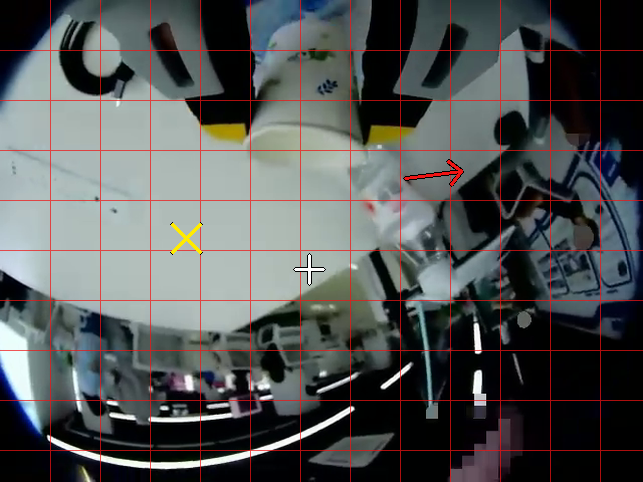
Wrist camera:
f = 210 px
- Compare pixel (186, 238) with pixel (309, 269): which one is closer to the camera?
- pixel (186, 238)
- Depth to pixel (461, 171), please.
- 31.2 cm
